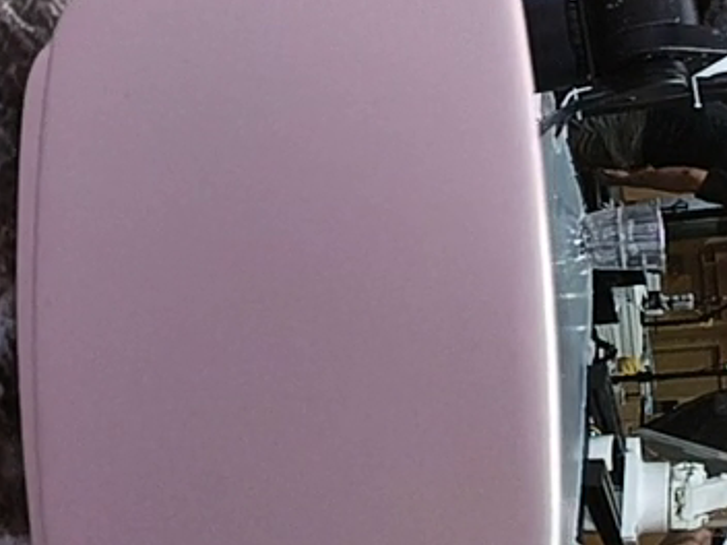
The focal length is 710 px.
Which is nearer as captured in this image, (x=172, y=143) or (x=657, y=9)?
(x=172, y=143)

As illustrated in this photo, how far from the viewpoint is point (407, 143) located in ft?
0.263

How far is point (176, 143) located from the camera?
0.085 m

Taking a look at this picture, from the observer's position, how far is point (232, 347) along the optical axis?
0.080 metres

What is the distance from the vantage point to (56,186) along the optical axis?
8.6 cm

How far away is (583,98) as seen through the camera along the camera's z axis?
15.68 inches

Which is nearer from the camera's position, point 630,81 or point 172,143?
point 172,143

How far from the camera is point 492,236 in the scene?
7.7cm

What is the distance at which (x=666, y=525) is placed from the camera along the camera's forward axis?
3.043 ft

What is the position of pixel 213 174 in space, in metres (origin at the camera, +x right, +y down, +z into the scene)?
(-0.018, -0.012, 0.083)

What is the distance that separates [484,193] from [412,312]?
0.015 m

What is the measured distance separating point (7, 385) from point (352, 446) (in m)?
0.076

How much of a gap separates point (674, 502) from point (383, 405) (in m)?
1.008

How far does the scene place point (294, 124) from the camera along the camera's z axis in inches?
3.25

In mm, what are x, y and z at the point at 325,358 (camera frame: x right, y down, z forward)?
(-4, 9, 78)

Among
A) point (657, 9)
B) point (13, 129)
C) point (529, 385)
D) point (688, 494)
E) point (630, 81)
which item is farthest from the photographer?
point (688, 494)

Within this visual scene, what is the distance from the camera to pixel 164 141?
0.085m

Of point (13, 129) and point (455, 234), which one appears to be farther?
point (13, 129)

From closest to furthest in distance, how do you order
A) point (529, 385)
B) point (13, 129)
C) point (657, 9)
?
1. point (529, 385)
2. point (13, 129)
3. point (657, 9)

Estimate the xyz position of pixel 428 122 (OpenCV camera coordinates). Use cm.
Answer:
(0.8, -1.7, 8.0)

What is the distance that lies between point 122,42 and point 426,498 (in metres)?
0.069

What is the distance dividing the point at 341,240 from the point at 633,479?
3.264 ft
